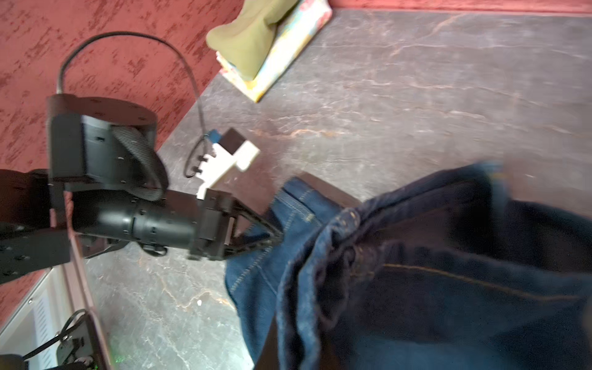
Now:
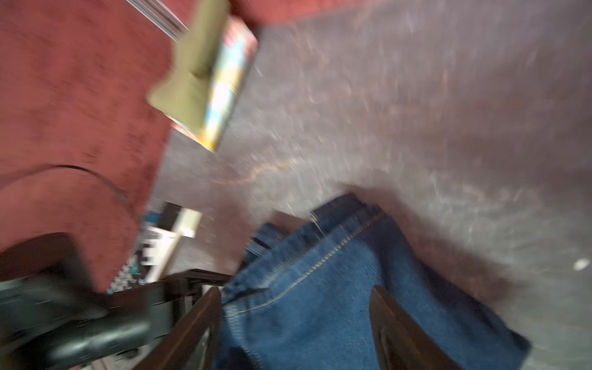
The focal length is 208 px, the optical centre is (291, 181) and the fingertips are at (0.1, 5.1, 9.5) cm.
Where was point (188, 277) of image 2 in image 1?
[236, 200]
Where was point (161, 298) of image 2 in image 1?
[213, 205]
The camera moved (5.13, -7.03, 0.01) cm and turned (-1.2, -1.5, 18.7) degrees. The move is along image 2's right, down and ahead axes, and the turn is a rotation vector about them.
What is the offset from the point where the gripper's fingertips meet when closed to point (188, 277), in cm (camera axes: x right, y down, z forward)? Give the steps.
Same point in image 1: (236, 200)
Lens distortion: small, but non-square pixels can throw off triangulation
Depth by eye ~ 23.2 cm
Right of the camera ~ -11.5 cm
Down from the camera ~ 10.0 cm
From the fingertips = (right, down, depth) - fingertips = (-11.5, 10.0, 23.2) - (0.1, 5.1, 9.5) = (-11.6, 4.9, 13.7) cm
Would the fingertips close on that exact spot? no
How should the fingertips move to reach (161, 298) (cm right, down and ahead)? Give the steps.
Same point in image 1: (213, 205)
Lens distortion: small, but non-square pixels can throw off triangulation
Depth by eye ~ 20.7 cm
Right of the camera ~ -13.0 cm
Down from the camera ~ 10.9 cm
From the fingertips = (right, down, depth) - fingertips = (-13.0, 10.9, 20.7) - (0.1, 5.1, 9.5) = (-13.1, 5.8, 11.2) cm
Would the fingertips close on that exact spot? no
